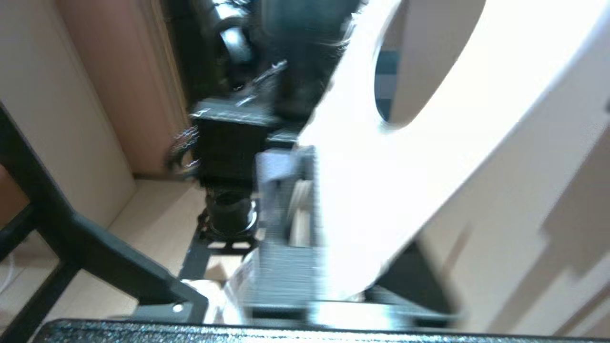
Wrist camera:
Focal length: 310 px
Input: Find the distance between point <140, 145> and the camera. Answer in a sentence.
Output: Its depth is about 145.8 cm.
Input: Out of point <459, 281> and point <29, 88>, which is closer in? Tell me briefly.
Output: point <459, 281>
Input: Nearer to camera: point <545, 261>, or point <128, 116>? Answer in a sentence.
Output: That's point <545, 261>.
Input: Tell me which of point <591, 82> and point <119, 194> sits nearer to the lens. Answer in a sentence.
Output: Point <591, 82> is closest.
